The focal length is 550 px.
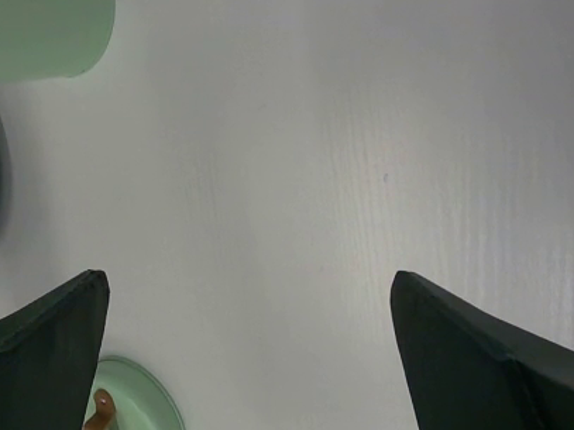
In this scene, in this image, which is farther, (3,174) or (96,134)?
(3,174)

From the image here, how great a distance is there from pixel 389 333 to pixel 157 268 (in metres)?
0.169

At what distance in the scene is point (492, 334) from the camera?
9.9cm

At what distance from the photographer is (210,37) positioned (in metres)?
0.315

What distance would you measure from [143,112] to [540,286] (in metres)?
0.251

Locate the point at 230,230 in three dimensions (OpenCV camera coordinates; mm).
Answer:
(-36, 10, 347)

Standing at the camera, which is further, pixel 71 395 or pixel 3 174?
pixel 3 174

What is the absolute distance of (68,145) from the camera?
15.56 inches

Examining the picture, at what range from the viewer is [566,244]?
259 millimetres

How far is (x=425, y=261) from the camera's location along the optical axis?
0.293 metres

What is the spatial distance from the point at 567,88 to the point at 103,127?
0.279m

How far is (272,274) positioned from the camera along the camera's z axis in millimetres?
341

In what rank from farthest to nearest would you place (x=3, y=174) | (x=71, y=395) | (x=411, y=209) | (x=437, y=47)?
(x=3, y=174), (x=411, y=209), (x=437, y=47), (x=71, y=395)

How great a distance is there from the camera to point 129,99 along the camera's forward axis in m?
0.355

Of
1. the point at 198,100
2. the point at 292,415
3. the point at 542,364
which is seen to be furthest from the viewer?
the point at 292,415

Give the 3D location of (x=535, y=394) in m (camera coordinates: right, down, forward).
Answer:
(0.033, 0.024, 0.076)

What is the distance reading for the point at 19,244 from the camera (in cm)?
45.7

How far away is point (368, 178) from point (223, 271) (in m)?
0.120

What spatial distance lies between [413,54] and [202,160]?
0.468 ft

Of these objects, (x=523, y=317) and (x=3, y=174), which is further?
(x=3, y=174)

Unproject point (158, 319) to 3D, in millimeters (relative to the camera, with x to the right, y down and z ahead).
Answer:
(-95, 77, 401)

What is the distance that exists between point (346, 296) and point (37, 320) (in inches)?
9.22

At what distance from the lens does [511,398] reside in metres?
0.083
